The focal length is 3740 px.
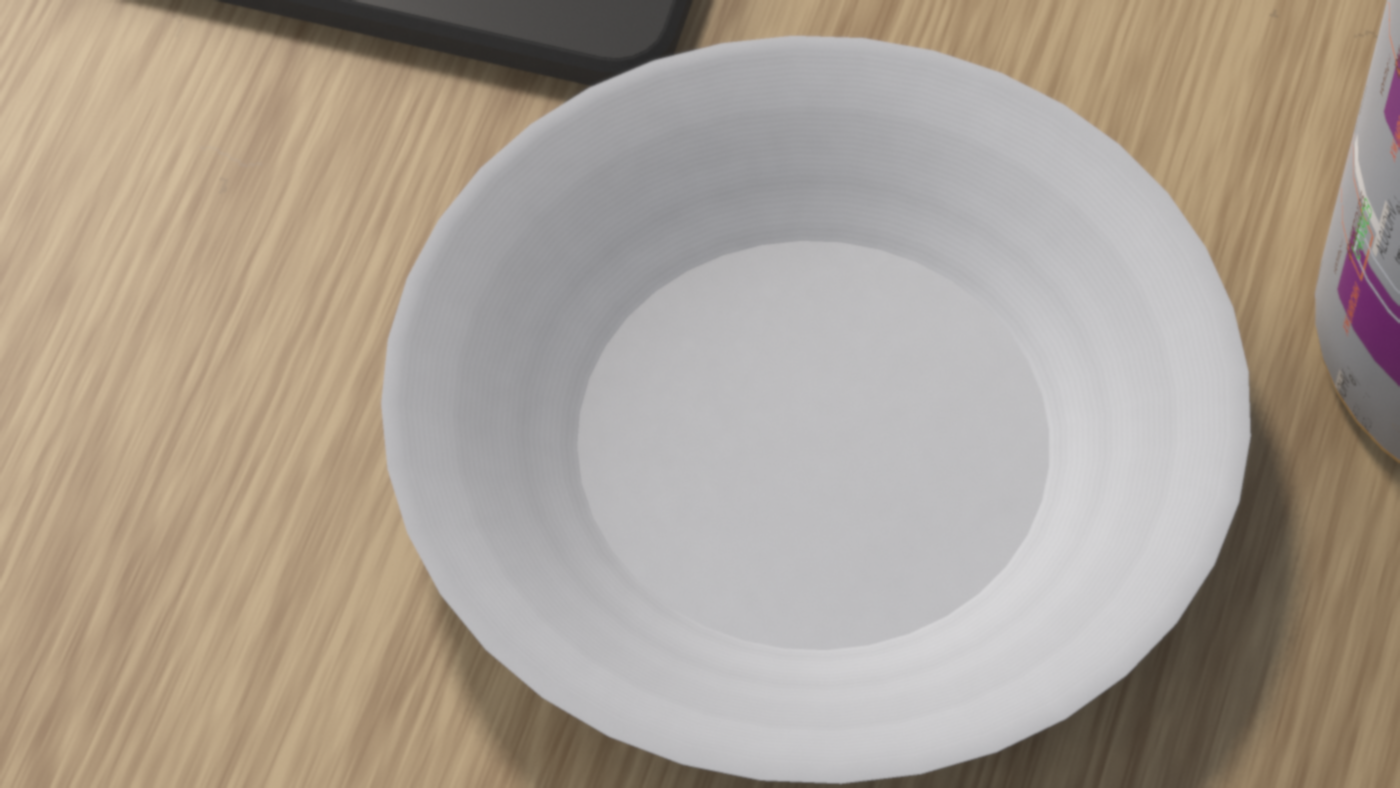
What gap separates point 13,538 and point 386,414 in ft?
0.219

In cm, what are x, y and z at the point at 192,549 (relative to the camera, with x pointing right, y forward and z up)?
(-8.3, 61.4, -2.5)

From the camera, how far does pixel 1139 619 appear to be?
1.916 feet

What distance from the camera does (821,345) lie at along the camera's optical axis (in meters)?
0.628

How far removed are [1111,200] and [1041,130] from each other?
0.058ft

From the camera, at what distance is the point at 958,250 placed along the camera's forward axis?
0.635m

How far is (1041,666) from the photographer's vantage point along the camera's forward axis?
0.584 meters

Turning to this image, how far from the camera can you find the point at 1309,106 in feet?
2.157

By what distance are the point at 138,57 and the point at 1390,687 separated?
0.245 metres

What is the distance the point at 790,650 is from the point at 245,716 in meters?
0.088

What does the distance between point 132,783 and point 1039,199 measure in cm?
17.9

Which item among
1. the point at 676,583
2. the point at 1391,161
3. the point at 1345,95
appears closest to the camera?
the point at 1391,161

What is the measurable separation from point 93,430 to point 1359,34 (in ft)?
0.764

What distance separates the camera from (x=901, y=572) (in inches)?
23.86

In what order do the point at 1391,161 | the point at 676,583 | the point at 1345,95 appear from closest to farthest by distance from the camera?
the point at 1391,161 → the point at 676,583 → the point at 1345,95

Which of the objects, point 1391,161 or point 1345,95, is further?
point 1345,95

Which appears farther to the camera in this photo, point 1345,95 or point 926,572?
point 1345,95

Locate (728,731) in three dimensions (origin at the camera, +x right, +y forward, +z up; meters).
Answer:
(0.004, 0.577, -0.052)

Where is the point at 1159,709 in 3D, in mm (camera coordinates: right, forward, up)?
(73, 598, -50)

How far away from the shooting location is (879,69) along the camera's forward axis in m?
0.638

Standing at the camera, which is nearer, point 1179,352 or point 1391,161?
point 1391,161

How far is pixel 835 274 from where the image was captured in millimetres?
635

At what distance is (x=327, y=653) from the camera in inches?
23.77
